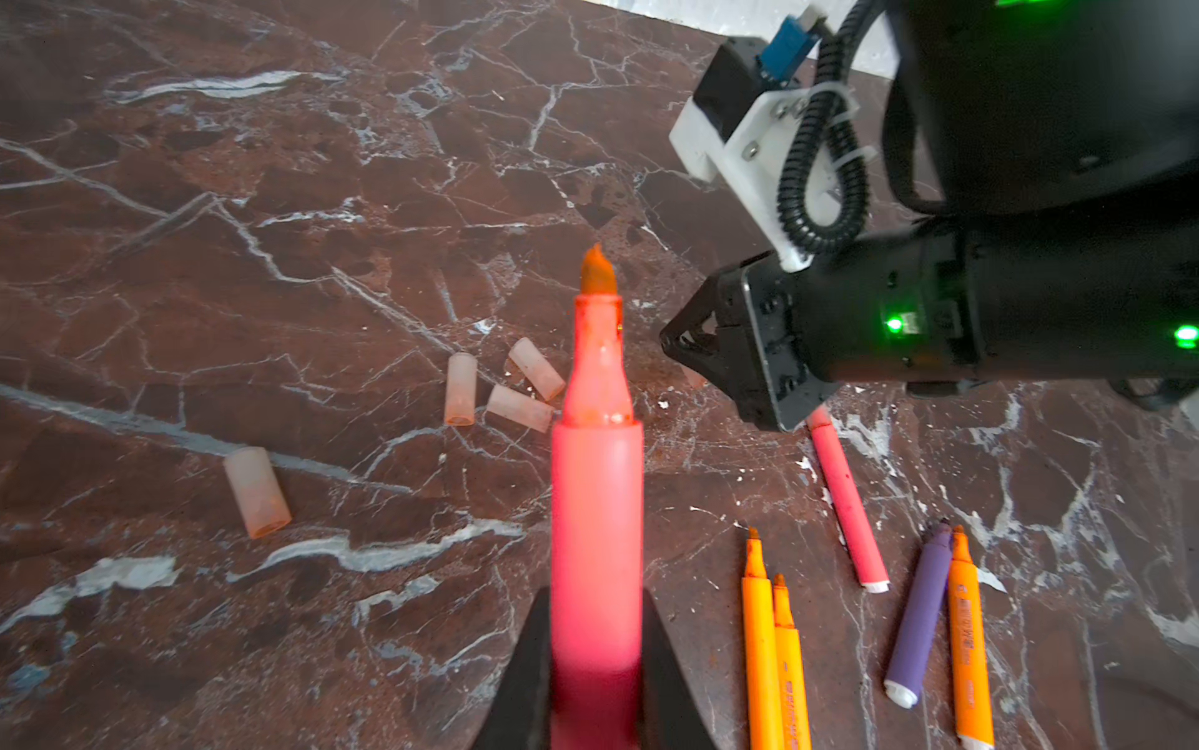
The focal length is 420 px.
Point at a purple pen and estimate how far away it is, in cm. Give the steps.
Position in the image: (909, 657)
Edge pixels: (897, 704), (948, 525)
Size in the image = sqrt((948 - 897)^2 + (704 - 525)^2) = 186 px
Real size ≈ 11.8 cm
Distance = focal length * real size / size in the image = 420 * 11.8 / 186 = 26.6 cm
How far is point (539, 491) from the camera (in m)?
0.233
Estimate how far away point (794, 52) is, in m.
0.159
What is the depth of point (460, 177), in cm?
30.3
